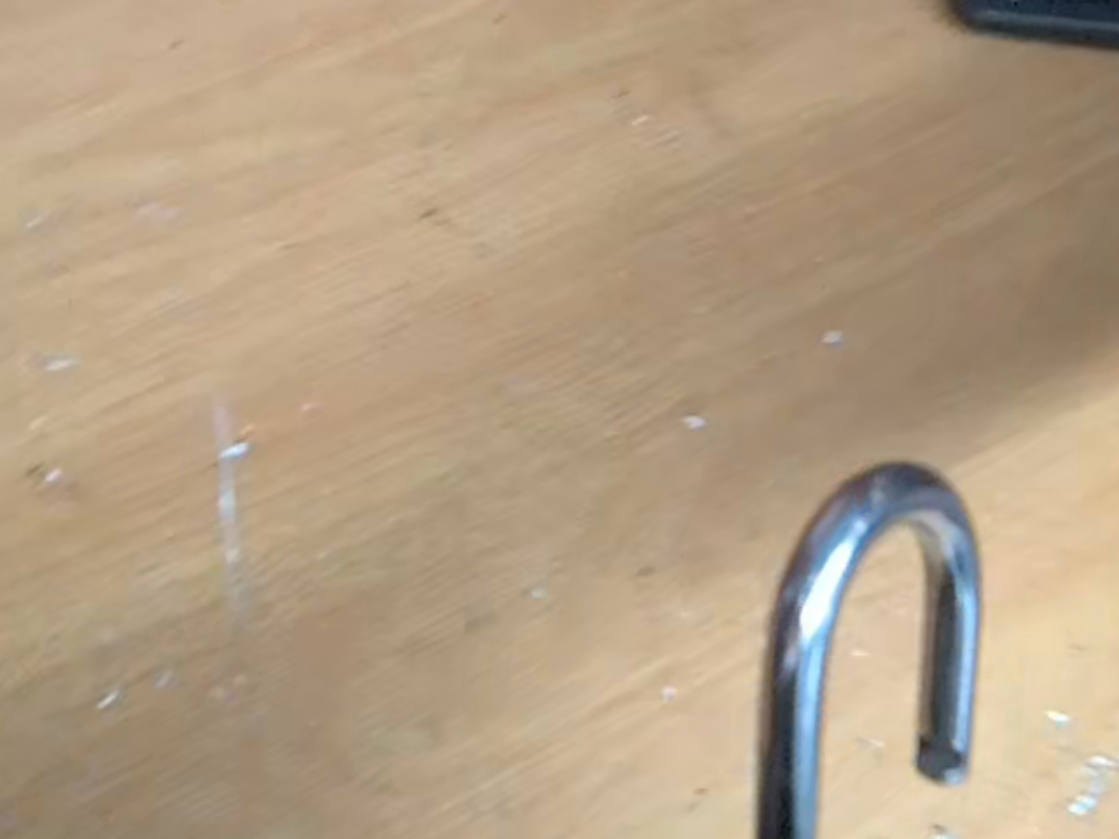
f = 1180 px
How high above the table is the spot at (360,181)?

It's 0.000 m up.

